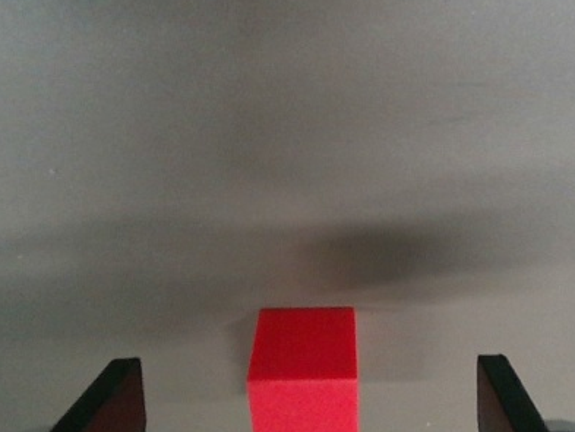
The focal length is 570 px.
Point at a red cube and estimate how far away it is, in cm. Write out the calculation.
Location: (303, 380)
Edge pixels: (247, 383), (357, 380)
Apparent span = √((357 − 247)² + (383 − 380)²) = 110 px
Real span ≈ 3.4 cm
Distance from the camera = focal length × real span ÷ apparent span = 570 × 3.4 ÷ 110 = 17.6 cm
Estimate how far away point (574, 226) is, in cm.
19.3
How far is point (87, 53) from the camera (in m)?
0.164
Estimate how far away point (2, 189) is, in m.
0.182
